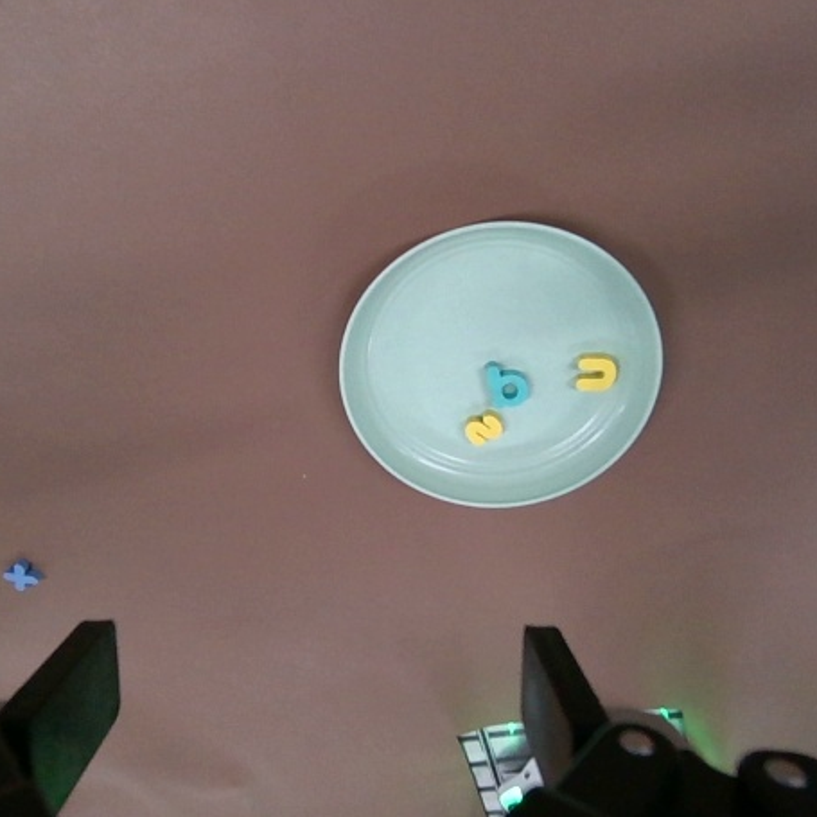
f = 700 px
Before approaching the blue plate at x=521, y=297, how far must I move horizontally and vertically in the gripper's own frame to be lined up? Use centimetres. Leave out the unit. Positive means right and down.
10.5, -8.5

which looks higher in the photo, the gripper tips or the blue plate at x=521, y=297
the blue plate at x=521, y=297

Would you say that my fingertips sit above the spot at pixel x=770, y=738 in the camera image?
yes

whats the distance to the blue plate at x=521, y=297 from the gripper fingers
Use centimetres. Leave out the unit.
30.6

